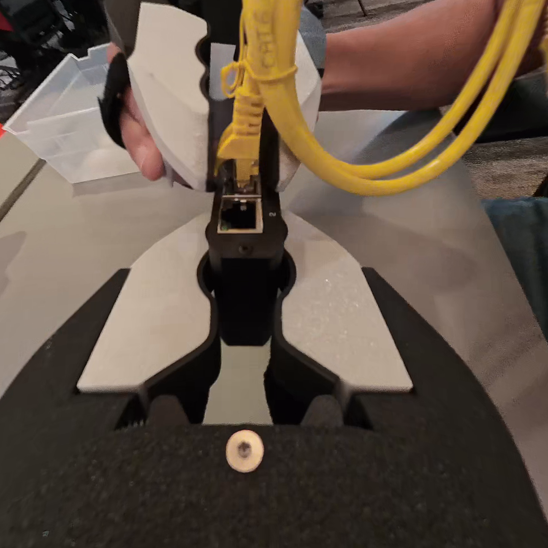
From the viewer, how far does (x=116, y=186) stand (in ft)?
1.28

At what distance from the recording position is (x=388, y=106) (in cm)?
30.2

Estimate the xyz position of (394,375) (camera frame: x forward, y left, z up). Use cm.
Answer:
(6.9, -2.5, -2.0)

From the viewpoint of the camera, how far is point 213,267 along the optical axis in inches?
3.58

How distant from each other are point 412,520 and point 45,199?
1.688 feet

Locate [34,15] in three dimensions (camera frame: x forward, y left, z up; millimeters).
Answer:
(1846, 1719, 1853)

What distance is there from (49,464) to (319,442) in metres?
0.04

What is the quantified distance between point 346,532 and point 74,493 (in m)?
0.04

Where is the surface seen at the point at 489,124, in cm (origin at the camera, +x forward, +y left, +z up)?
(32.8, -22.7, 16.1)

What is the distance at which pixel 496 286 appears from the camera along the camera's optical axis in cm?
24.7

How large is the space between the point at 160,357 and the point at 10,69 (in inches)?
167.30

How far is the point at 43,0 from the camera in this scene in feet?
6.23

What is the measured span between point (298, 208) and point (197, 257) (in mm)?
234

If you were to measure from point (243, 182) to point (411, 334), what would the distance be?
0.213ft

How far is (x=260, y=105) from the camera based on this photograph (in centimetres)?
8.2

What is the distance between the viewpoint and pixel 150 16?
0.10 metres

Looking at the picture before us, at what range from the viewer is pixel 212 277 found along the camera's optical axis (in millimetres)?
95

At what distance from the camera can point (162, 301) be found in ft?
0.27
